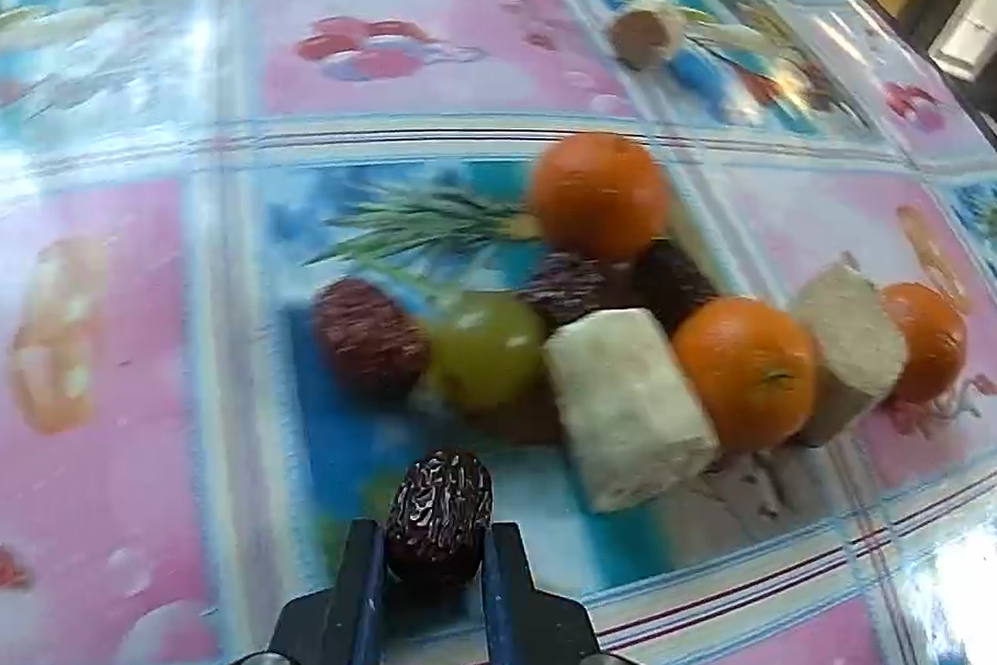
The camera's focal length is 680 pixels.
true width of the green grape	2.3 centimeters
